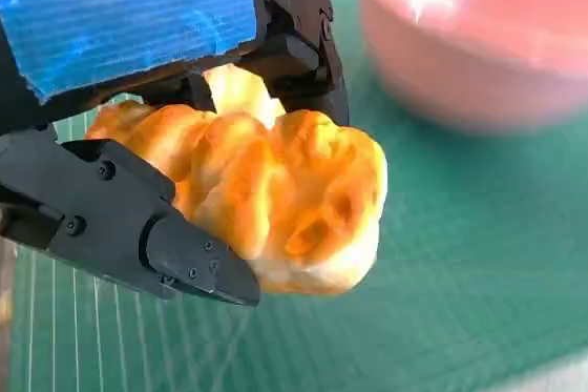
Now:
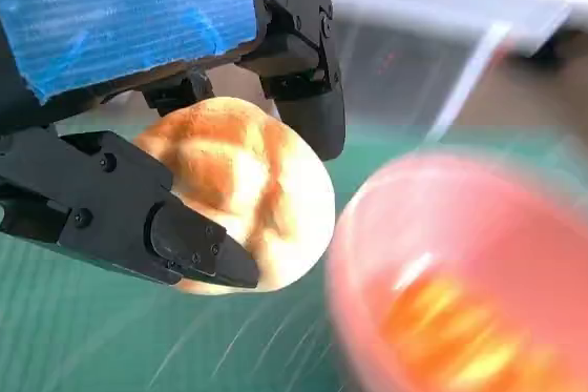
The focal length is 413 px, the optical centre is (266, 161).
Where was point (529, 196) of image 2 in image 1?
out of view
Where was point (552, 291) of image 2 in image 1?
[541, 11]
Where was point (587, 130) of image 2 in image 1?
out of view
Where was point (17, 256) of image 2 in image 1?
hidden
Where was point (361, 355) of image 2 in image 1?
[408, 12]
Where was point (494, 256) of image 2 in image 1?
out of view
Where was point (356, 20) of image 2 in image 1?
out of view
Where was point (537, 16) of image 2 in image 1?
out of view
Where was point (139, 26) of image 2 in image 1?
on the gripper
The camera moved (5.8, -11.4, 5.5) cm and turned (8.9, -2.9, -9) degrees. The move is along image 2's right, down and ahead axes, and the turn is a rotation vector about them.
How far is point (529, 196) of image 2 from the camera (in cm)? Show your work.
Match in image 1: out of view, so can't triangulate
Estimated depth ≈ 27.0 cm
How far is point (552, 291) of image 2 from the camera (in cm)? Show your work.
Match in image 1: (541, 11)
Lens distortion: small
Without the rotation = (541, 11) rotated by (-8.9, 2.9, 9) degrees = (577, 122)
Shift in y = 122 − 291 = -169 px
Pixels from centre = 122 − 161 = -39 px
Depth = (focal length × move down − pixels from centre × move ahead) / shift = (413 × (-11.4) − (-39) × 5.5) / (-169) = (-4708.2 − (-214.5)) / (-169) = -4493.7 / (-169) = 26.6 cm
